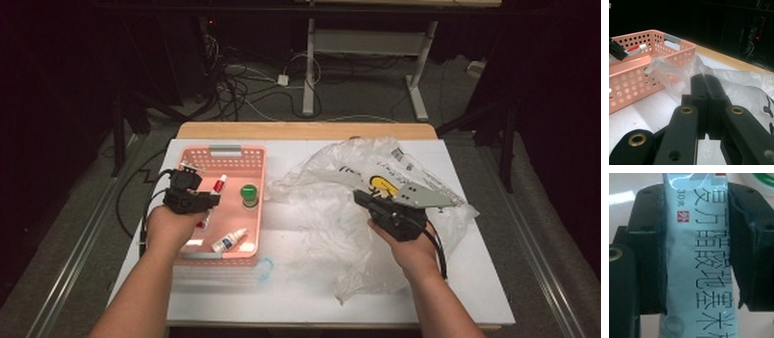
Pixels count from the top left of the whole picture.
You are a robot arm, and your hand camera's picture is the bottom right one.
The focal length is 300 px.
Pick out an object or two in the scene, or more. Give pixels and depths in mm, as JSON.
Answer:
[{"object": "ointment tube", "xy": [695, 222], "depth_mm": 96}]

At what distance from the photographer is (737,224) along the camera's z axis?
0.300ft

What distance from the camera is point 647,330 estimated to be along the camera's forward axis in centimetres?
15.6

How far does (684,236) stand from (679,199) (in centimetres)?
1.2

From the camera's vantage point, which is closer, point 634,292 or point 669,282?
point 634,292

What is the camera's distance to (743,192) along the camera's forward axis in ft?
0.33

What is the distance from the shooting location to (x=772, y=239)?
0.263 feet

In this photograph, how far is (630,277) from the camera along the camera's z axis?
0.230 feet

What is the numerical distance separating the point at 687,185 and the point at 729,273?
3.1cm

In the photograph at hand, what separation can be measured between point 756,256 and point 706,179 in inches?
1.14

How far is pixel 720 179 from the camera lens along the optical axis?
0.305 feet

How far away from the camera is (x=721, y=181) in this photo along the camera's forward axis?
0.308 feet

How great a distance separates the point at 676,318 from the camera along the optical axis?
0.304ft

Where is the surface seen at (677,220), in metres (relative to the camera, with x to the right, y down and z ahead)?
(-0.005, -0.012, 0.096)

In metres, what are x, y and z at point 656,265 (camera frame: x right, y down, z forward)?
(-0.010, 0.003, 0.083)

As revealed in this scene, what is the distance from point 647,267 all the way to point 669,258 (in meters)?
0.01
